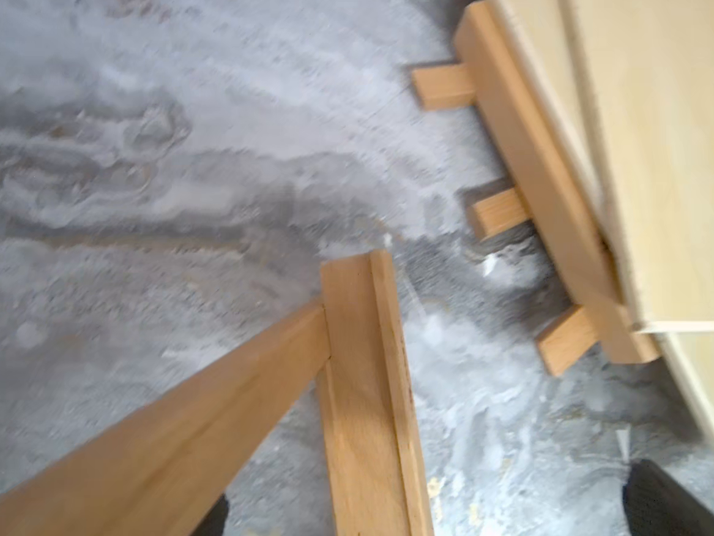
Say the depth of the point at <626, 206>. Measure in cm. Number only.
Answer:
16.1
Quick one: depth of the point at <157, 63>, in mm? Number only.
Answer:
215
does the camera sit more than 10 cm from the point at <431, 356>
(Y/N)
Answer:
Y
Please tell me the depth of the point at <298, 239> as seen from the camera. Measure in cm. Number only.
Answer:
21.4
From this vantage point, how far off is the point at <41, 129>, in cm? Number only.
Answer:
20.4
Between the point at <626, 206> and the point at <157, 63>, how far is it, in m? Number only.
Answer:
0.228
